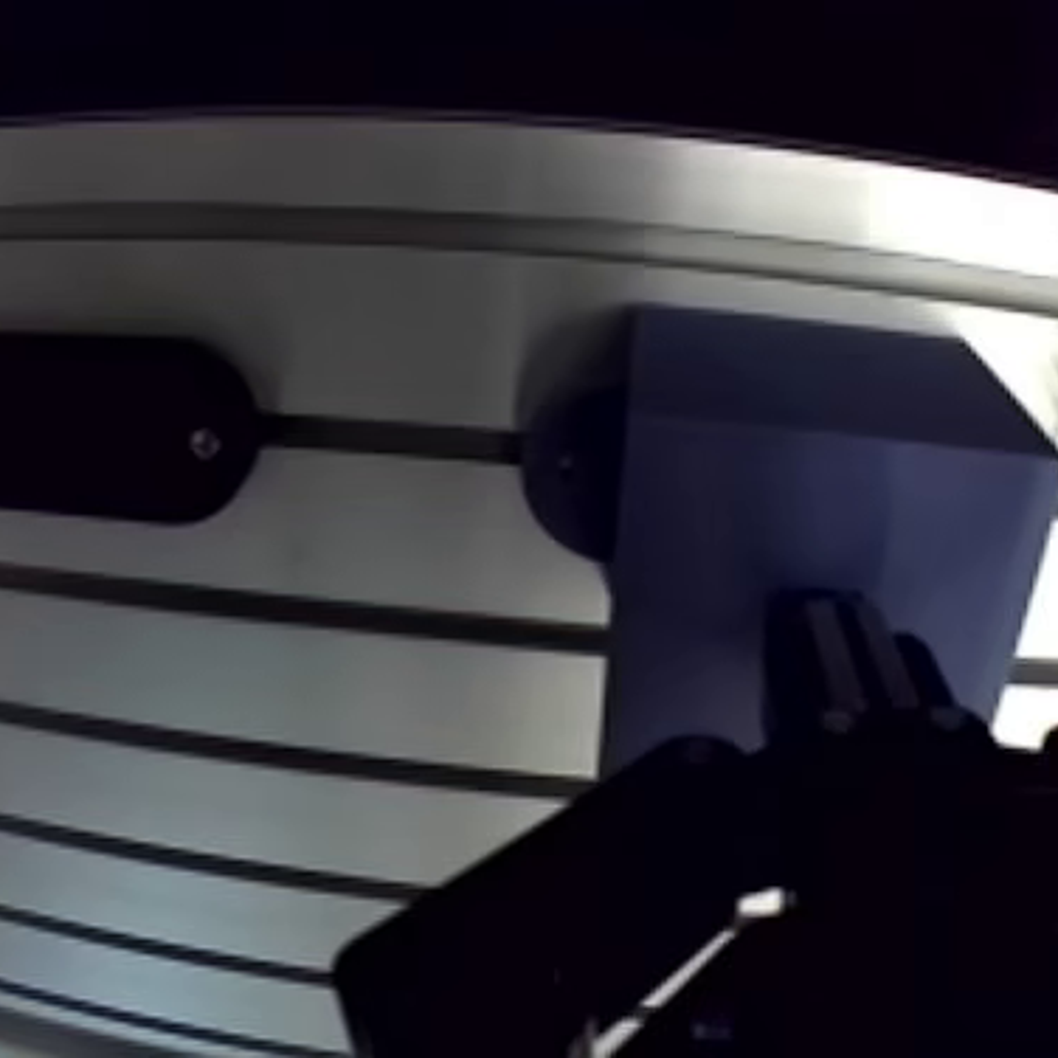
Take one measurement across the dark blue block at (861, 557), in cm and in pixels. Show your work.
Real size ≈ 7.2 cm
Edge pixels: (617, 536), (1034, 572)
Apparent size = √((1034 − 617)² + (572 − 536)²) = 419 px
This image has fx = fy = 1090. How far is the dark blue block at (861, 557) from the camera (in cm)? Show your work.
Depth = focal length × real size / apparent size = 1090 × 7.2 / 419 = 18.7 cm
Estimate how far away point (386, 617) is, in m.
0.27
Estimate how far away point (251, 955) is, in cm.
33.3
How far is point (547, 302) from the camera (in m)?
0.23
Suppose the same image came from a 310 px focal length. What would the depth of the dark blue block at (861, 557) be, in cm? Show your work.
Depth = focal length × real size / apparent size = 310 × 7.2 / 419 = 5.3 cm
